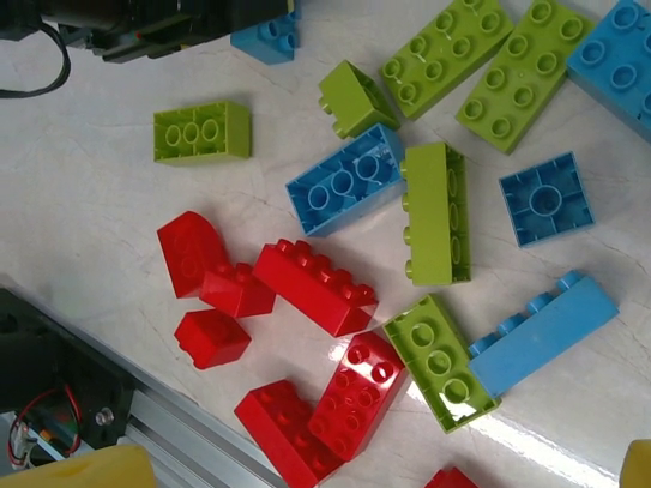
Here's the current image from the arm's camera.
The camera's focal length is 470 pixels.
If the green brick at (459, 41) rolls and bumps the red lego at (302, 276), does the red lego at (302, 276) get pushed right or left as the camera sees it?
[A] right
[B] left

B

In Hebrew reading order, which of the red lego at (302, 276) or the green brick at (459, 41) would be read first?
[A] the red lego
[B] the green brick

B

If you spun the picture half a turn, which of the red lego at (302, 276) or the green brick at (459, 41) would sit lower in the frame?
[A] the red lego
[B] the green brick

B

